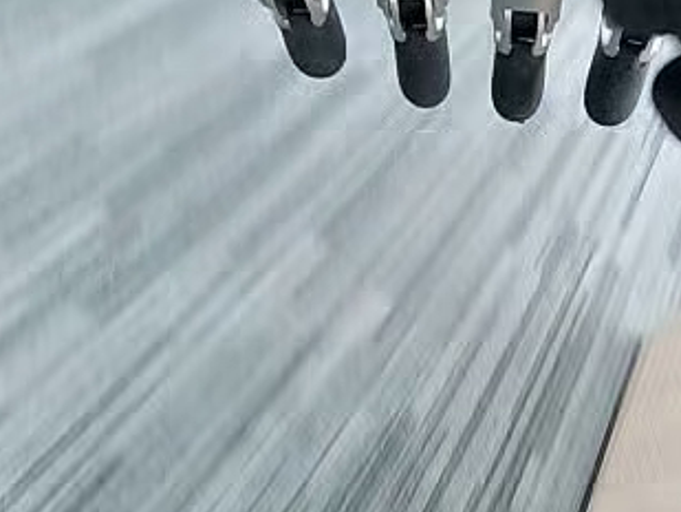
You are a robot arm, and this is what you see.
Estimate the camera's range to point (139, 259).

about 0.766 m

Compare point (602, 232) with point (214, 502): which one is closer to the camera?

point (214, 502)

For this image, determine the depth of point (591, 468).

about 0.883 m

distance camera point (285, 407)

about 0.755 m

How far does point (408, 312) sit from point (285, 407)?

about 0.207 m

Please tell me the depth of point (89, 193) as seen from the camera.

about 0.779 m

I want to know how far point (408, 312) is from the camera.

about 0.875 m

